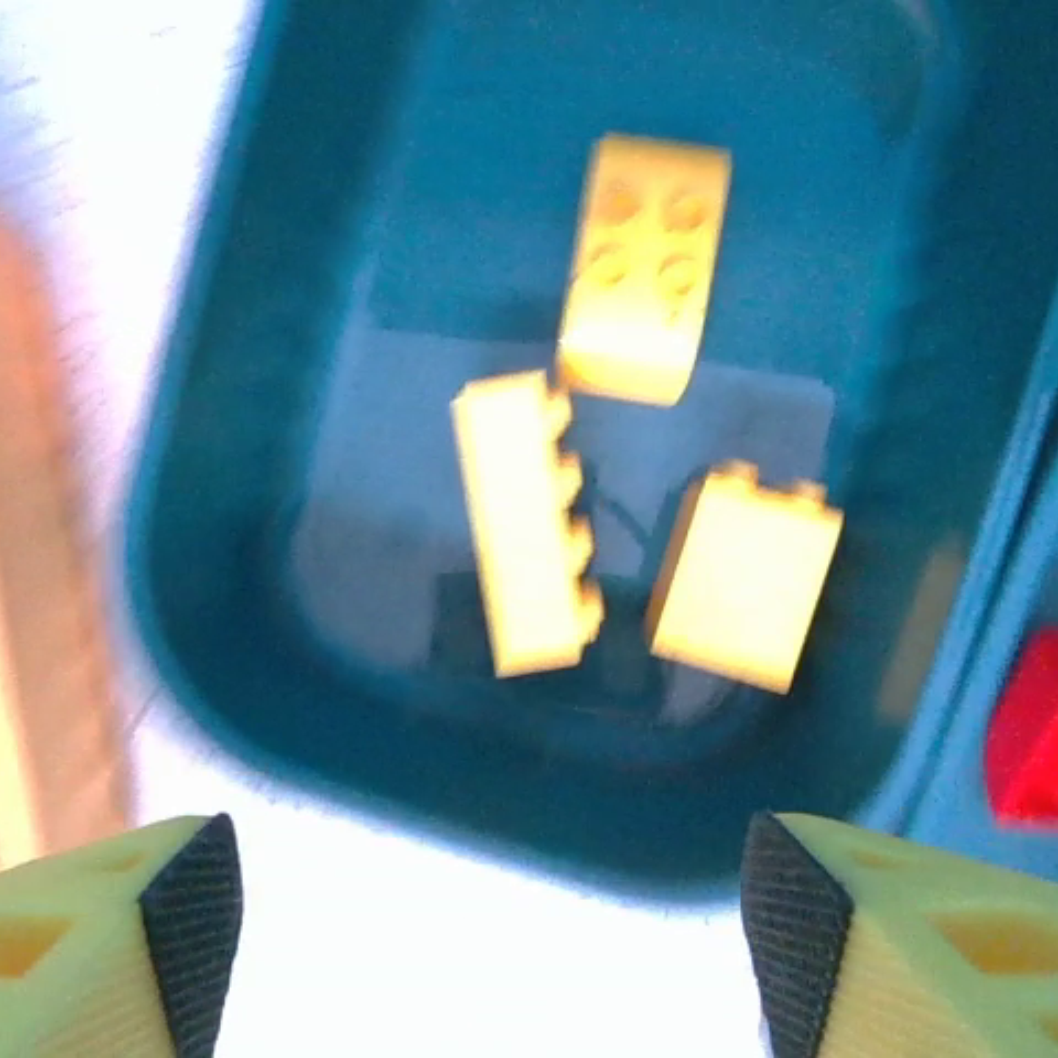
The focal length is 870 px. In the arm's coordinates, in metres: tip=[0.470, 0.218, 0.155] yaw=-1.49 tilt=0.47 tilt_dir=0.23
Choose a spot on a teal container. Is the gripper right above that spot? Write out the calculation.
Teal container: at (210, 439)
Going straight down, the gripper lands at: (528, 671)
Gap right in the image ≈ -0.069 m
Gap up in the image ≈ 0.058 m
Image right, in the arm's axes = (cos(yaw), sin(yaw)) = (cos(-1.49), sin(-1.49)) = (0.081, -0.997)
Image up, in the arm's axes = (-sin(yaw), cos(yaw)) = (0.997, 0.081)
Move = gap right × image right + gap up × image up = -0.069 × (0.081, -0.997) + 0.058 × (0.997, 0.081) = (0.052, 0.073) m
Goal = tip + move = (0.470, 0.218) + (0.052, 0.073) = (0.522, 0.291) m
Distance to move = √(0.052² + 0.073²) = 0.090 m
Lined up (within 0.02 m)? 0.090 ≥ 0.02, so no
